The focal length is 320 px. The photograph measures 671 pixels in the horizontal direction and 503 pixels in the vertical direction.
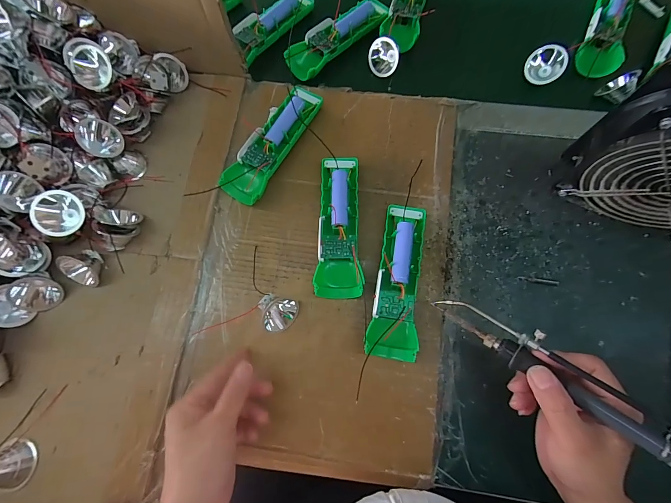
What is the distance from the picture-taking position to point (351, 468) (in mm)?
303

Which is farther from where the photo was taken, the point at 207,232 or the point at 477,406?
the point at 207,232

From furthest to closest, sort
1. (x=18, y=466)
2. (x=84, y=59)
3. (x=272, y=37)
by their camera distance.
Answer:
(x=272, y=37) → (x=84, y=59) → (x=18, y=466)

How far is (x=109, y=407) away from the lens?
0.31 metres

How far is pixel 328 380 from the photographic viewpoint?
32.8cm

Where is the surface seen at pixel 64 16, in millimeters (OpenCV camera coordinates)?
(-280, -243, 328)

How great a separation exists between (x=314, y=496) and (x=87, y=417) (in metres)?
0.25

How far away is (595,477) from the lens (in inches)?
8.69

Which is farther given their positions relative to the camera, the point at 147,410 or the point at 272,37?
the point at 272,37

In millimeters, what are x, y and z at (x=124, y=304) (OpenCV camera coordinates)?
(-223, 56, 335)

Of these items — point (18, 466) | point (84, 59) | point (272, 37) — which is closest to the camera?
point (18, 466)

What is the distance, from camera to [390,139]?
1.234ft

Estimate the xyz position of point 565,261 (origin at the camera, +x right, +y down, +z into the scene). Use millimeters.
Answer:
(245, 10, 338)

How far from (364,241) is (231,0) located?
375 mm

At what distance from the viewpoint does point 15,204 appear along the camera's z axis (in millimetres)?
319

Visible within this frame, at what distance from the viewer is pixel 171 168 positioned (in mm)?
377

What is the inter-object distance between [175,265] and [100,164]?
14.1 centimetres

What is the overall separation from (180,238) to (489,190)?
356 mm

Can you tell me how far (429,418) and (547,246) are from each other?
0.726 ft

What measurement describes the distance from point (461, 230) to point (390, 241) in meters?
0.09

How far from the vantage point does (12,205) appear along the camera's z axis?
31.7 centimetres

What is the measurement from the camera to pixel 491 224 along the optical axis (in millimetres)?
355
